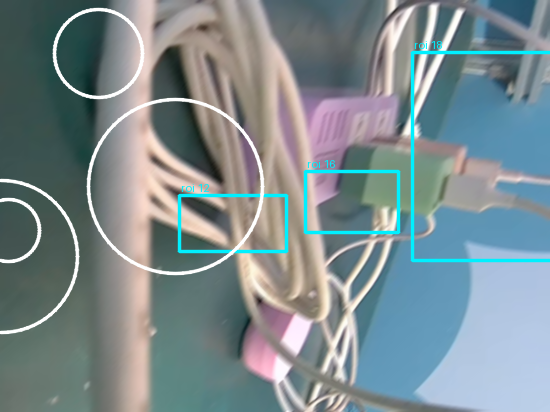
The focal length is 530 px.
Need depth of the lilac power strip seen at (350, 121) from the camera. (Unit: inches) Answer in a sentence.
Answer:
The lilac power strip seen at (350, 121) sits about 11.3 in away.
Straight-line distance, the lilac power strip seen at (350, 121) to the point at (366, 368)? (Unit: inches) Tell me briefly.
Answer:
About 22.8 in apart.
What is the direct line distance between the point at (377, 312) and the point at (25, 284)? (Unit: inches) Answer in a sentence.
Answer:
It comes to 28.3 in.
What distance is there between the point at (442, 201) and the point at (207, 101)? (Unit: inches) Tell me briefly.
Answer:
About 5.5 in.
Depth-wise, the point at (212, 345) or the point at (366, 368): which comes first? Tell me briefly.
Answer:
Should be the point at (212, 345).
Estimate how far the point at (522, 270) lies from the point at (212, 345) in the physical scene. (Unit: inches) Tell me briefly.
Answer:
Roughly 24.8 in.
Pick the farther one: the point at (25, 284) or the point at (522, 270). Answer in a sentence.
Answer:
The point at (522, 270) is the farther one.
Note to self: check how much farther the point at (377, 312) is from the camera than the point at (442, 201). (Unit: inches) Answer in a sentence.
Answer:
The point at (377, 312) is farther by 20.8 in.
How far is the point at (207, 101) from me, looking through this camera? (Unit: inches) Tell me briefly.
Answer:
Around 7.7 in.
